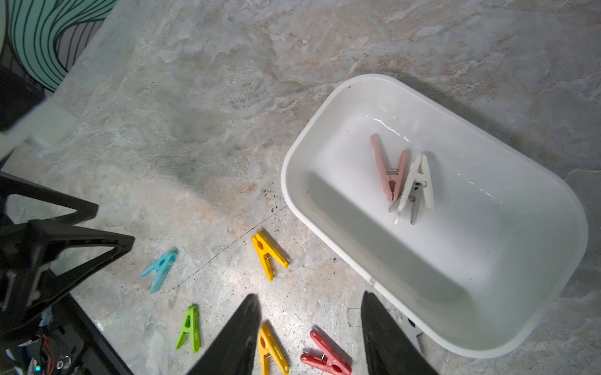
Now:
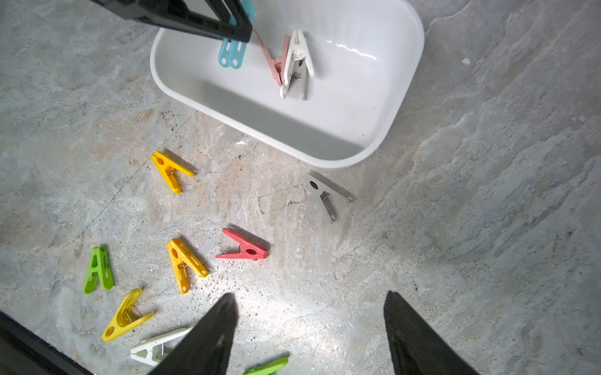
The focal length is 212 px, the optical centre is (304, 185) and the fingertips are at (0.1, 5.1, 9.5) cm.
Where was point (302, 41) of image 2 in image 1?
[426, 170]
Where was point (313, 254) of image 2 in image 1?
out of view
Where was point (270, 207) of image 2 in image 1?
[358, 322]
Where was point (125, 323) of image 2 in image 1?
out of view
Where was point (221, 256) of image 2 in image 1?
[305, 360]
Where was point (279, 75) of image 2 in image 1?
[391, 192]
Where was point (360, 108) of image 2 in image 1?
[472, 249]
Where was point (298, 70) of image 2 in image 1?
[414, 194]
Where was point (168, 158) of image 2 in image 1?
[266, 243]
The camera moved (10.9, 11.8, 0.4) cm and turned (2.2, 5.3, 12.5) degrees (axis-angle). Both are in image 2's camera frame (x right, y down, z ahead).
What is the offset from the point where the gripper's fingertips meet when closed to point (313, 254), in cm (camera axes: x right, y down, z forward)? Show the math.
Same point in image 1: out of view, so can't triangulate
Estimated depth ≈ 22.5 cm
Right of the camera ≈ 0.9 cm
Down from the camera ≈ 6.9 cm
Offset = (right, down, depth) - fingertips = (0.9, 6.9, 22.5) - (0.1, 5.1, 9.5) = (0.8, 1.8, 13.0) cm
Is that point where the fingertips would close? no
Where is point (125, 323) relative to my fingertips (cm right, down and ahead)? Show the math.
Same point in image 1: out of view, so can't triangulate
Estimated depth ≈ 22.5 cm
Right of the camera ≈ -19.2 cm
Down from the camera ≈ 13.8 cm
Offset = (right, down, depth) - fingertips = (-19.2, 13.8, 22.5) - (0.1, 5.1, 9.5) = (-19.3, 8.7, 13.0) cm
Is that point where the fingertips would close? no
